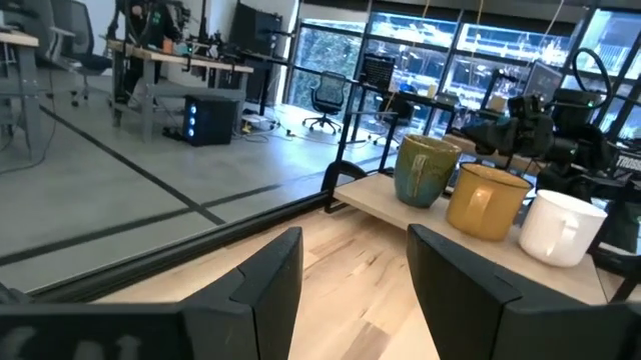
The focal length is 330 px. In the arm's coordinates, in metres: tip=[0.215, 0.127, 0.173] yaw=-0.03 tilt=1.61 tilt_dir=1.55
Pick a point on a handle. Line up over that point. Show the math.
Handle: pixel (482, 196)
Spot straight below the gripper: below the image
Offset right in the image ≈ 0.234 m
Offset up in the image ≈ 0.338 m
Image right, in the arm's axes = (cos(yaw), sin(yaw)) = (cos(-0.03), sin(-0.03)) = (1.000, -0.030)
Image up, in the arm's axes = (-sin(yaw), cos(yaw)) = (0.030, 1.000)
Move = offset right · image right + offset up · image up = 0.234 · (1.000, -0.030) + 0.338 · (0.030, 1.000) = (0.244, 0.331) m
New position = tip + move = (0.215, 0.127) + (0.244, 0.331) = (0.459, 0.458) m
Length of the move = √(0.244² + 0.331²) = 0.411 m
Lined up already (within 0.02 m)? 0.411 ≥ 0.02, so no
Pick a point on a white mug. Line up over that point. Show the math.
White mug: pixel (564, 220)
Spot straight below the gripper: below the image
Offset right in the image ≈ 0.328 m
Offset up in the image ≈ 0.294 m
Image right, in the arm's axes = (cos(yaw), sin(yaw)) = (cos(-0.03), sin(-0.03)) = (1.000, -0.030)
Image up, in the arm's axes = (-sin(yaw), cos(yaw)) = (0.030, 1.000)
Move = offset right · image right + offset up · image up = 0.328 · (1.000, -0.030) + 0.294 · (0.030, 1.000) = (0.337, 0.284) m
New position = tip + move = (0.215, 0.127) + (0.337, 0.284) = (0.552, 0.411) m
Length of the move = √(0.337² + 0.284²) = 0.441 m
Lined up already (within 0.02 m)? 0.441 ≥ 0.02, so no
